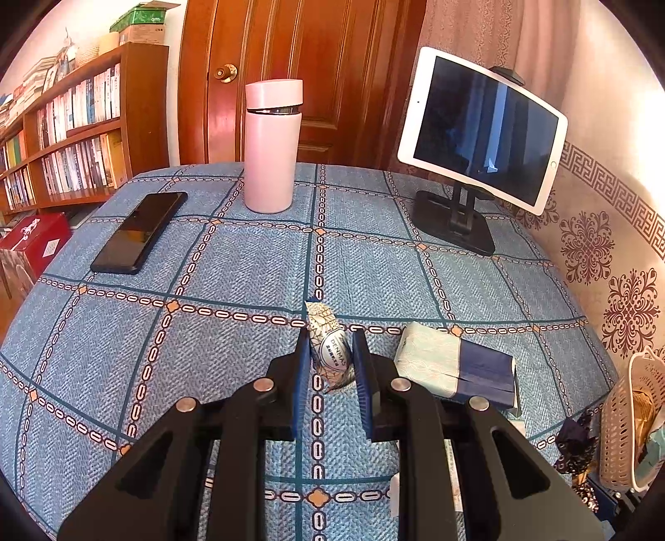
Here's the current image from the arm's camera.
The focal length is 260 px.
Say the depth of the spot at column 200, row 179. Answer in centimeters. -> ~36.0 centimeters
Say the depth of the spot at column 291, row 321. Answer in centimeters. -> ~19.7 centimeters
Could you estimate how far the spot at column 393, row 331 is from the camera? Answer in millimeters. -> ~203 millimeters
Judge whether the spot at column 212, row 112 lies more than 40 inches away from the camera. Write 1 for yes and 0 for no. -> 0
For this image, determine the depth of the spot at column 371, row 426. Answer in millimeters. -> ~65 millimeters
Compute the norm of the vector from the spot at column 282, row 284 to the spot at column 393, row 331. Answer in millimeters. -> ~103 millimeters
